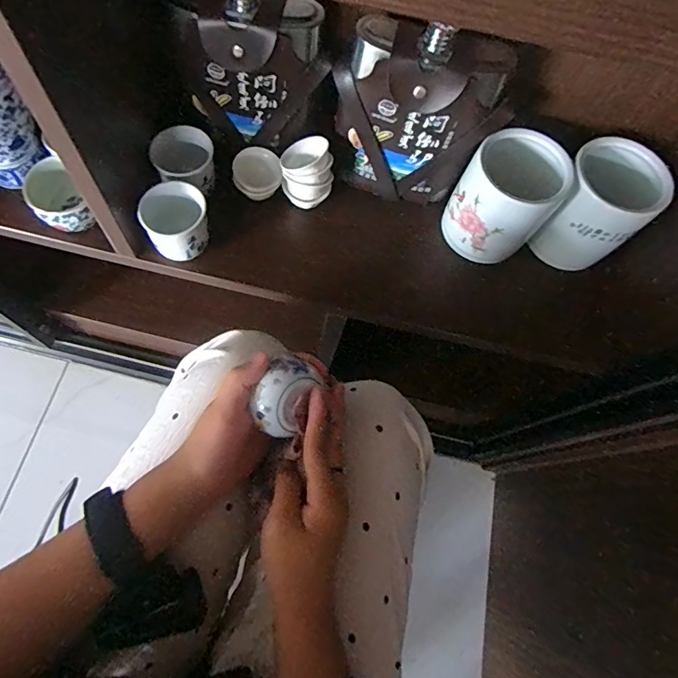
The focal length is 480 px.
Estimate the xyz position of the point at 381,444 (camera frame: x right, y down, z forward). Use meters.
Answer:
(0.034, 0.086, 0.407)

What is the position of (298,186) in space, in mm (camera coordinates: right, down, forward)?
(-46, -170, 516)

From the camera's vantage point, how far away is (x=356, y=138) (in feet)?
1.66

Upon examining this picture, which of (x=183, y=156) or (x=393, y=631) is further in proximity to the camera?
(x=183, y=156)

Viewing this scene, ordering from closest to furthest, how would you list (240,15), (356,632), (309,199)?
1. (356,632)
2. (240,15)
3. (309,199)

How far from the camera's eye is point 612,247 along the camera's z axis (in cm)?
52.1

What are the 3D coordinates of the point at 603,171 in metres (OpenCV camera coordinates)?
(0.261, -0.168, 0.481)

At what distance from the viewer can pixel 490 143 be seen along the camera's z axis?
1.609 ft

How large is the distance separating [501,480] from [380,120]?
666 millimetres

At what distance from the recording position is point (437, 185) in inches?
21.34

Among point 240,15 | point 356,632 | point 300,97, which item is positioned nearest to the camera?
point 356,632

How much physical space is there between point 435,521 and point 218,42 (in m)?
0.76

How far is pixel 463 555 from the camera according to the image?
2.711ft

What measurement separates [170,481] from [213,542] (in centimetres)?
8.4

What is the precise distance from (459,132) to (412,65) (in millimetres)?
92

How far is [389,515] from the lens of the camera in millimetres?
398

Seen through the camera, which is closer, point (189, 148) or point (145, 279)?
point (189, 148)

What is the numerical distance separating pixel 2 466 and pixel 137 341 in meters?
0.30

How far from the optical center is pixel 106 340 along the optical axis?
84.9cm

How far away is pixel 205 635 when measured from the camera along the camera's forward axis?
1.220ft

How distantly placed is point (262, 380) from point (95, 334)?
0.63 meters

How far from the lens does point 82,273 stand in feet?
2.54

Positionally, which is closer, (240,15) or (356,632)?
(356,632)
